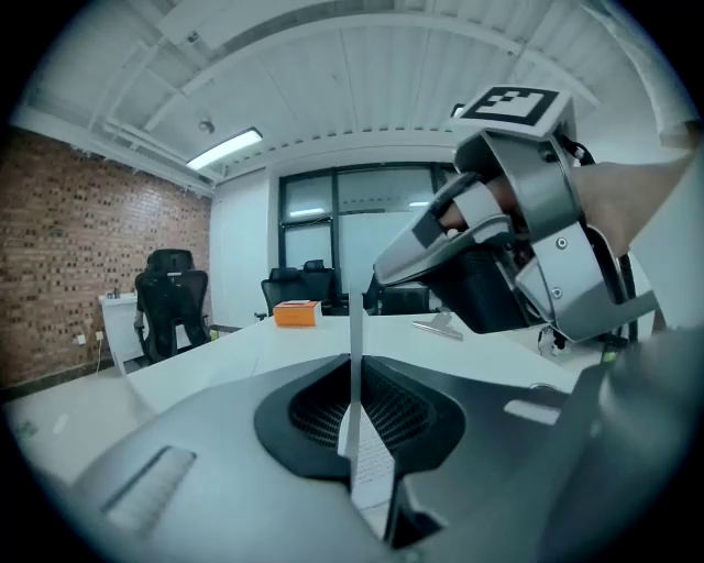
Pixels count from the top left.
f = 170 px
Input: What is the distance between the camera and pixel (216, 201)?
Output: 232 centimeters
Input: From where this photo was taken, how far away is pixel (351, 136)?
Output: 193 centimeters
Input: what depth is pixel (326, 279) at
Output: 222 centimeters
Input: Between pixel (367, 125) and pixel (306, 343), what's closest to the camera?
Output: pixel (306, 343)
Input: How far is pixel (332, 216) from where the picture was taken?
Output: 238 centimeters
